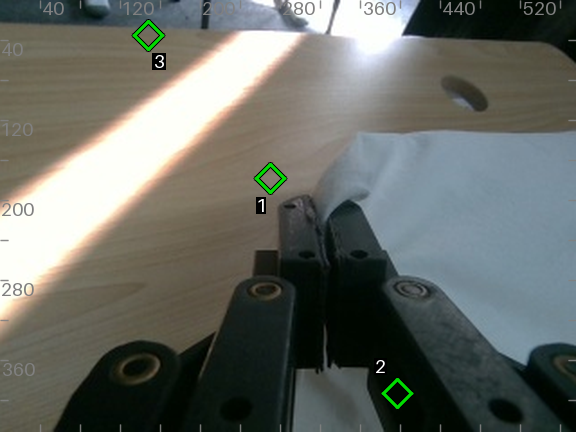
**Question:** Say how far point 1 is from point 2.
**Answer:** 6.9 inches.

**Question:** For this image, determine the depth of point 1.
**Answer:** 9.2 inches.

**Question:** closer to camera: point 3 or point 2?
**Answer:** Point 2.

